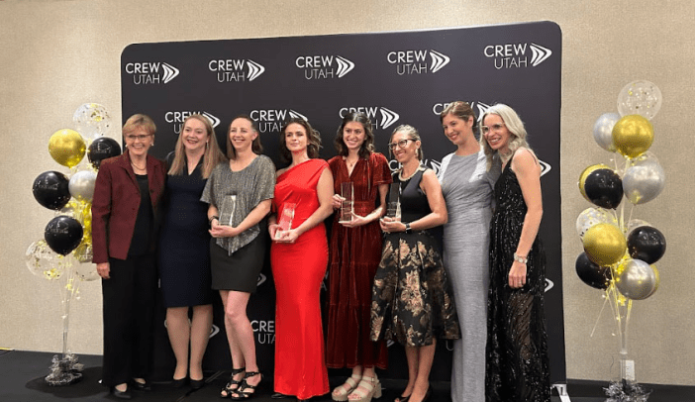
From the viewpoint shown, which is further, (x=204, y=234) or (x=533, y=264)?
(x=204, y=234)

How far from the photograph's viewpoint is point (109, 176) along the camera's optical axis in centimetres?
355

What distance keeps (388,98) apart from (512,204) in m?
1.44

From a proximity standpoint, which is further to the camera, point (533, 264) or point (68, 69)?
point (68, 69)

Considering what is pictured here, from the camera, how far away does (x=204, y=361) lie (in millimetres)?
4152

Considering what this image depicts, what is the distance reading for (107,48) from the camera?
4.78 m

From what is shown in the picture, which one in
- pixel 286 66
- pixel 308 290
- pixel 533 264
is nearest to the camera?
pixel 533 264

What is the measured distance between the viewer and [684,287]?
4.02 meters

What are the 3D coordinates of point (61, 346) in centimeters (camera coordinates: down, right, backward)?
(133, -262, -484)

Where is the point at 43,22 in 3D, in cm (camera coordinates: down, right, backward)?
(-165, -282, -489)

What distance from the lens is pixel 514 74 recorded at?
3.77 m

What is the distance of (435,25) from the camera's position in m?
4.31

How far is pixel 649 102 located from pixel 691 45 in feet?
3.47

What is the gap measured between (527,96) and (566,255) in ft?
4.33

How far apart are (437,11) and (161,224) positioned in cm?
273

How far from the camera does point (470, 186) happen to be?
314 centimetres

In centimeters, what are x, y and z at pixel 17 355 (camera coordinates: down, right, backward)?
(139, -296, -475)

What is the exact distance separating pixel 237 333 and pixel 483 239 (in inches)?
68.6

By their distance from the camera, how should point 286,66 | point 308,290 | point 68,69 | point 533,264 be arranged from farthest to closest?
1. point 68,69
2. point 286,66
3. point 308,290
4. point 533,264

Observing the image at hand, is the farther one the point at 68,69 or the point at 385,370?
the point at 68,69

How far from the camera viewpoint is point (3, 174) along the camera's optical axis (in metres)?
4.96

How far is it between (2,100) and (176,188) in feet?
8.43

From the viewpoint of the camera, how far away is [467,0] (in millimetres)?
4281
